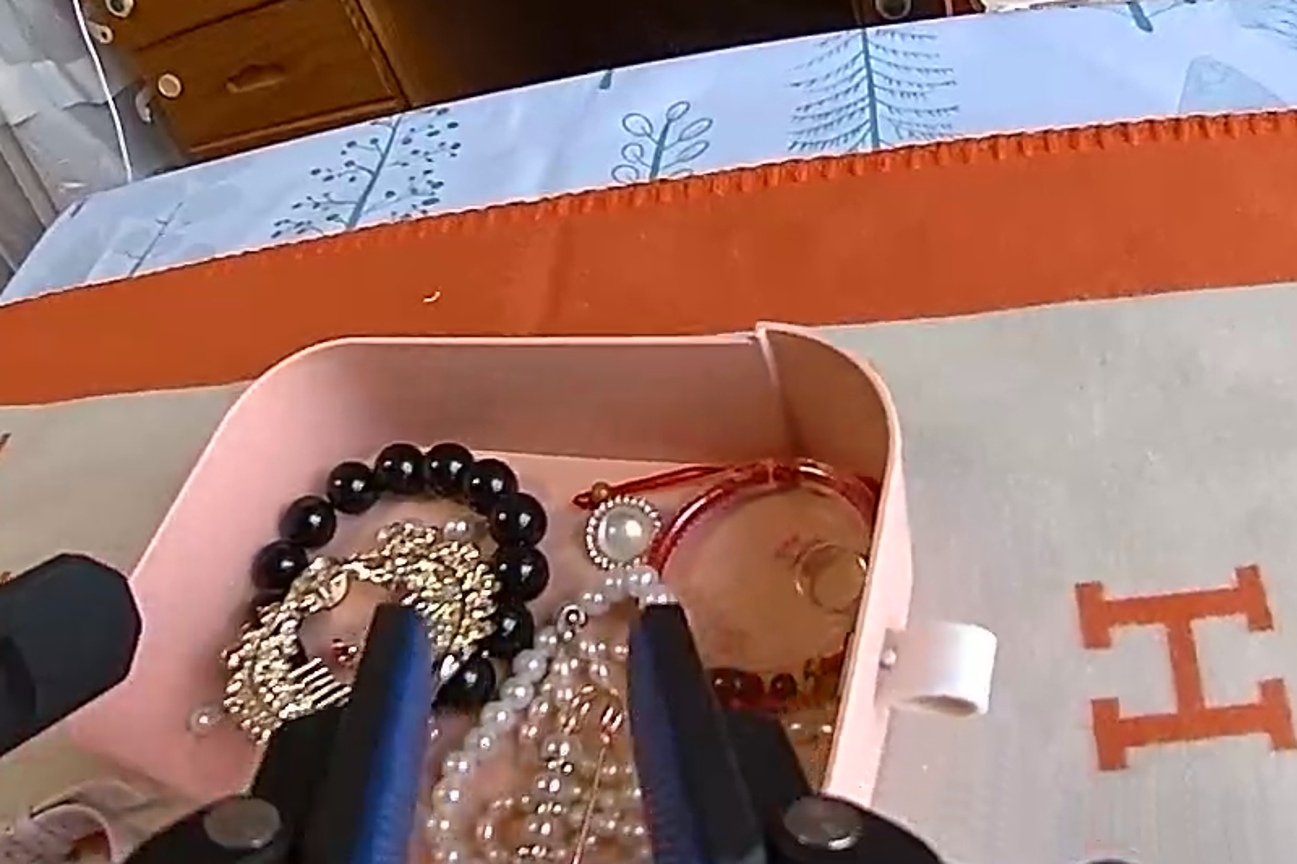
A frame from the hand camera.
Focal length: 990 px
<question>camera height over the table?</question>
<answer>201 millimetres</answer>
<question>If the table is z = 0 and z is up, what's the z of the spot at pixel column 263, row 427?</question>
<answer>36 millimetres</answer>
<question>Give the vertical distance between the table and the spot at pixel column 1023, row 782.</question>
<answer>0 millimetres</answer>
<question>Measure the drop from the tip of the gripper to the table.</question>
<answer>91 millimetres</answer>
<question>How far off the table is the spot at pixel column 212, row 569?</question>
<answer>24 millimetres</answer>
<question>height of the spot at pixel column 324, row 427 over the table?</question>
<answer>24 millimetres</answer>
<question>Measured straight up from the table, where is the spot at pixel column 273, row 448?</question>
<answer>30 millimetres</answer>
